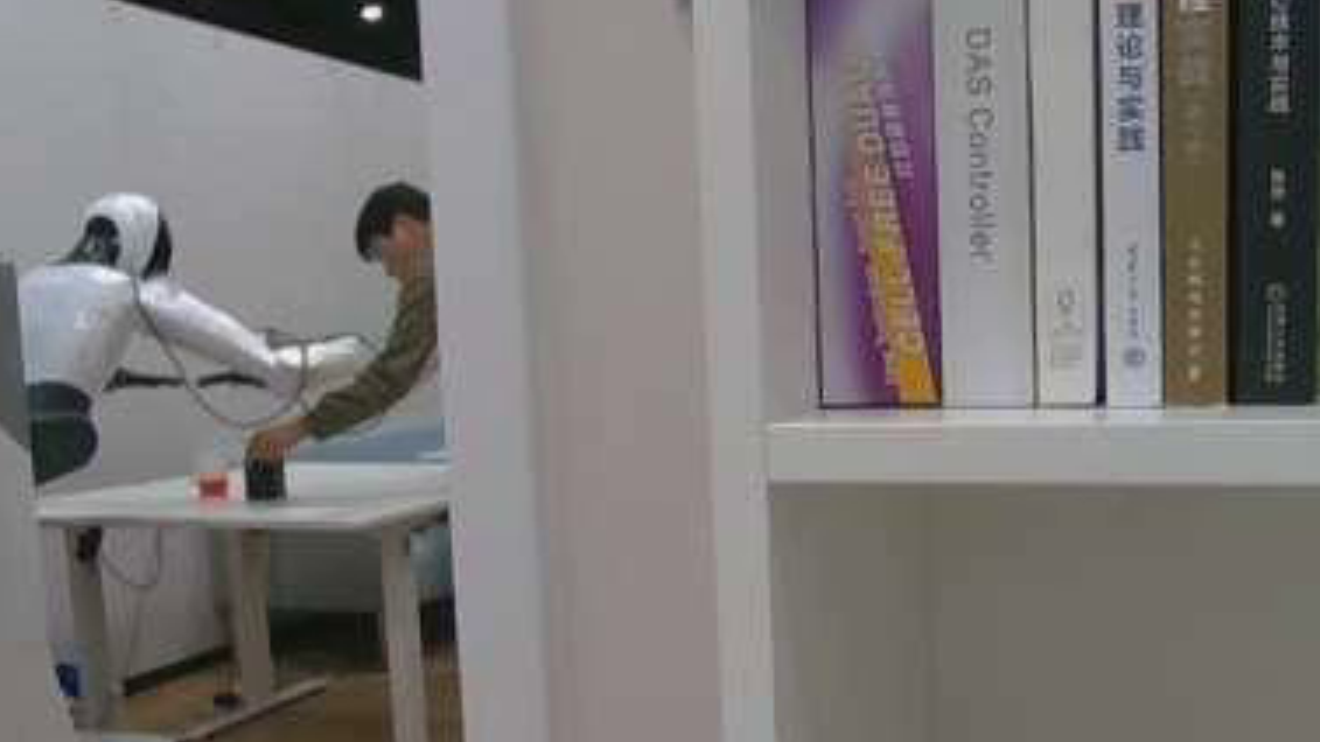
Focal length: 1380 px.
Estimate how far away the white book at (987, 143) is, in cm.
45.5
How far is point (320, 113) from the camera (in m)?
5.216
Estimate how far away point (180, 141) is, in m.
4.587
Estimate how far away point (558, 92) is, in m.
0.698
